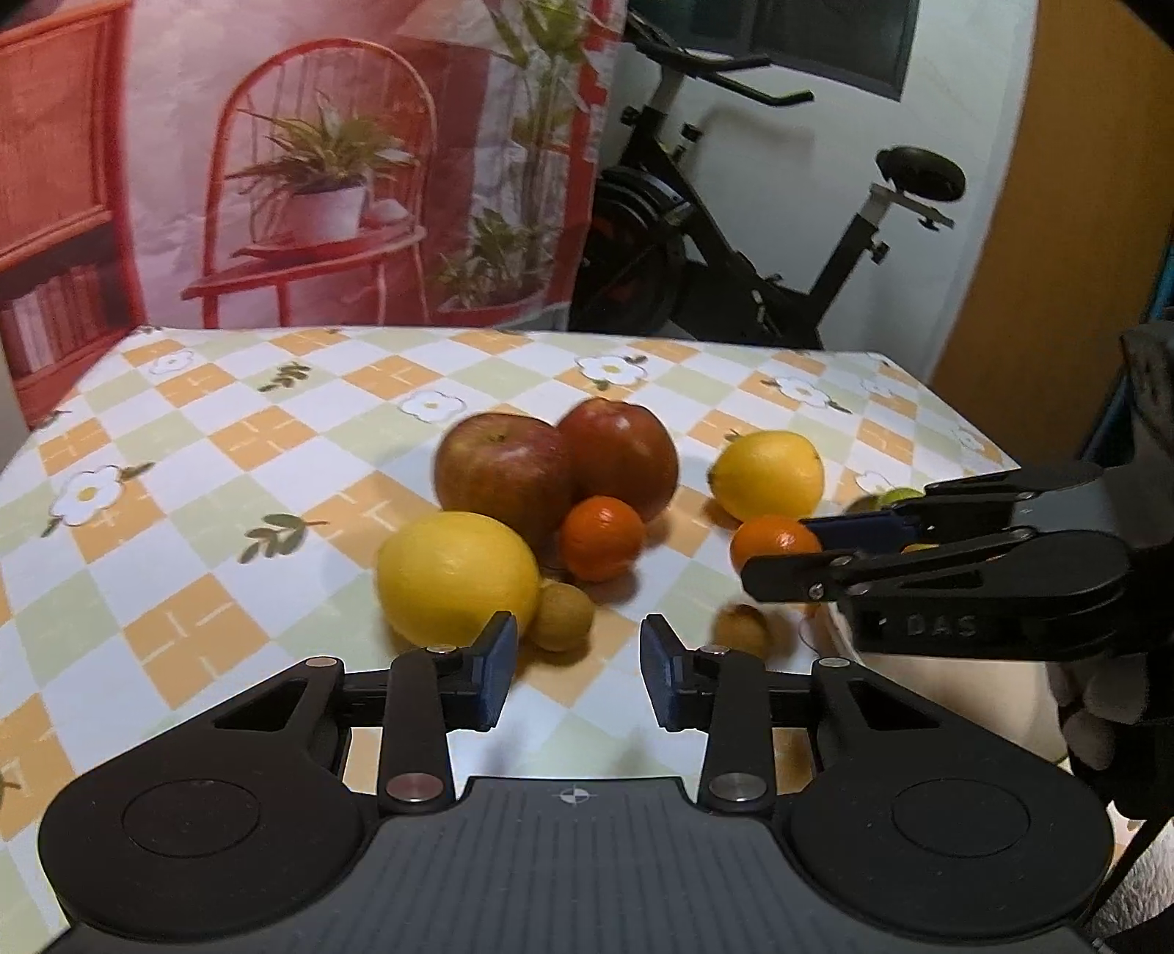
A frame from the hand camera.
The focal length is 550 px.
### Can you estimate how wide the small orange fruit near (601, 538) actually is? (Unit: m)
0.038

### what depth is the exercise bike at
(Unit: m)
1.369

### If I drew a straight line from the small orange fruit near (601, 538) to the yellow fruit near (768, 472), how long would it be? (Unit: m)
0.101

